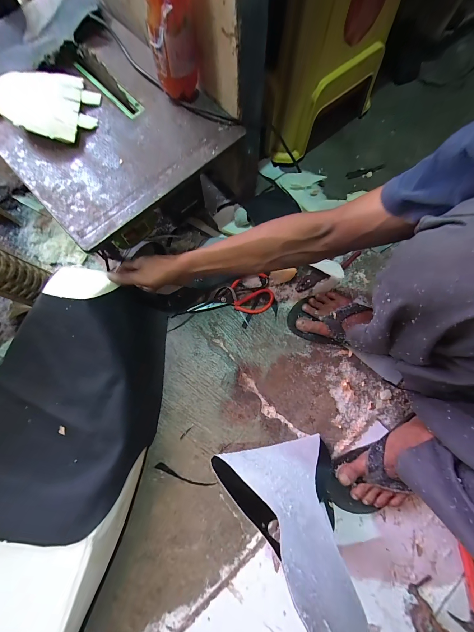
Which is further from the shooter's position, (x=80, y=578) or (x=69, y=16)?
(x=69, y=16)

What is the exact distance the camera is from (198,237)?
0.62 meters

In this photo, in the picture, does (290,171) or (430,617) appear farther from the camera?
(290,171)

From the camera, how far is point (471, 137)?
18.4cm

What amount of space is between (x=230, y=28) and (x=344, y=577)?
2.140ft

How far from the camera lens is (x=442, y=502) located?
31.4 centimetres

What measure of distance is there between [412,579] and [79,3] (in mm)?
1229

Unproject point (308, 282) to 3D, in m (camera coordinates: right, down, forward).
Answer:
(0.175, -0.083, 0.603)

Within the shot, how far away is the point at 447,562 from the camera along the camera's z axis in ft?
1.53

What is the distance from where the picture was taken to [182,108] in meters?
0.42

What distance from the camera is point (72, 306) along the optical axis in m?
0.42

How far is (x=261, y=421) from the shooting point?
0.54m

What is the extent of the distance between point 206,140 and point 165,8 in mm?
143

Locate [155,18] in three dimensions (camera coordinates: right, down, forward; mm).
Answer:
(-106, -387, 320)

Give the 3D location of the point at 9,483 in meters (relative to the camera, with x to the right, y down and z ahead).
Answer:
(-0.375, 0.275, 0.404)

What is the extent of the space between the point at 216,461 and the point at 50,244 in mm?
621

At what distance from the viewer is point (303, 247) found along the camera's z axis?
0.38m

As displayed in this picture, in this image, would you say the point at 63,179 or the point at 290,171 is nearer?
the point at 63,179

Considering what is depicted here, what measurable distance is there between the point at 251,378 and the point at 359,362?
253mm

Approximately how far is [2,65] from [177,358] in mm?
615

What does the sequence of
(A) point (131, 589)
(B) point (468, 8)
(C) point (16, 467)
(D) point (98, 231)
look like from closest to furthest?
(D) point (98, 231), (C) point (16, 467), (A) point (131, 589), (B) point (468, 8)

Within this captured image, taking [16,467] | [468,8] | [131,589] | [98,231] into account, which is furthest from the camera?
[468,8]

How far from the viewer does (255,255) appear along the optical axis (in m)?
0.40
